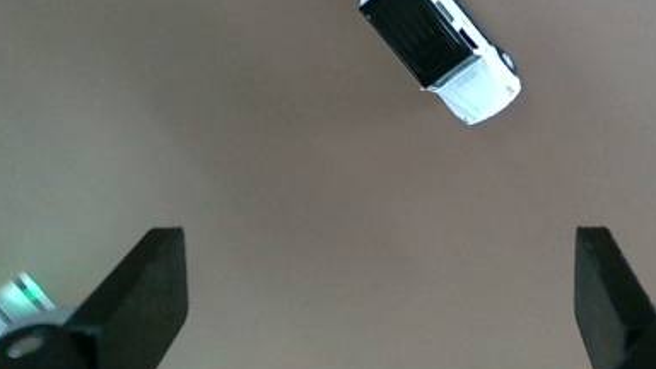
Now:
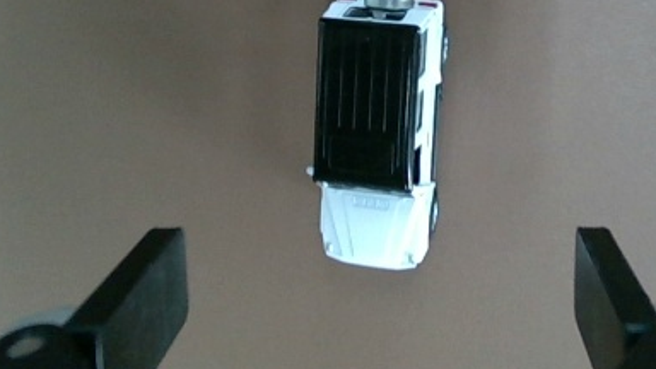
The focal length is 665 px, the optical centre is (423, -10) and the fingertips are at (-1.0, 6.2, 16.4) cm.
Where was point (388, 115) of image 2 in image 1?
[429, 24]
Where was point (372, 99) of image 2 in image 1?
[415, 24]
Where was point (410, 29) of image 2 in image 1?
out of view
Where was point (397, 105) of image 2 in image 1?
[428, 16]
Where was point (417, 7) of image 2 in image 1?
out of view
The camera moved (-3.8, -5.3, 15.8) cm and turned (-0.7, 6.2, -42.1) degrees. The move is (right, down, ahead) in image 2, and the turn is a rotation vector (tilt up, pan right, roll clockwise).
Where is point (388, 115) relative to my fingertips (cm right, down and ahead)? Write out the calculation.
In image 1: (429, 24)
Lens distortion: small
With the camera's turn undone = (429, 24) rotated by (0.7, -6.2, 42.1) degrees = (341, -13)
Shift in y = -13 - 115 = -128 px
Pixels from centre = -13 - (-10) = -3 px
Depth = (focal length * move down - pixels from centre * move ahead) / shift = (665 * (-5.3) - (-3) * 15.8) / (-128) = (-3524.5 - (-47.4)) / (-128) = -3477.1 / (-128) = 27.2 cm
Right of the camera = (x - centre x) * depth / focal length = (388 - 423) * 27.2 / 665 = -1.4 cm
Down from the camera = (y - centre y) * depth / focal length = (115 - (-10)) * 27.2 / 665 = 5.1 cm
From the fingertips = (right, down, depth) - fingertips = (-1.4, 5.1, 27.2) - (-1.0, 6.2, 16.4) = (-0.4, -1.1, 10.8) cm
Between the fingers? no
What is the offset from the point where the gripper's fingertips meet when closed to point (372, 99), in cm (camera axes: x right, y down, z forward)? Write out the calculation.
In image 1: (415, 24)
Lens distortion: small
With the camera's turn undone = (415, 24) rotated by (0.7, -6.2, 42.1) degrees = (331, -23)
Shift in y = -23 - 99 = -122 px
Pixels from centre = -23 - (-10) = -13 px
Depth = (focal length * move down - pixels from centre * move ahead) / shift = (665 * (-5.3) - (-13) * 15.8) / (-122) = (-3524.5 - (-205.4)) / (-122) = -3319.1 / (-122) = 27.2 cm
Right of the camera = (x - centre x) * depth / focal length = (372 - 423) * 27.2 / 665 = -2.1 cm
Down from the camera = (y - centre y) * depth / focal length = (99 - (-10)) * 27.2 / 665 = 4.5 cm
From the fingertips = (right, down, depth) - fingertips = (-2.1, 4.5, 27.2) - (-1.0, 6.2, 16.4) = (-1.1, -1.7, 10.8) cm
Between the fingers? no
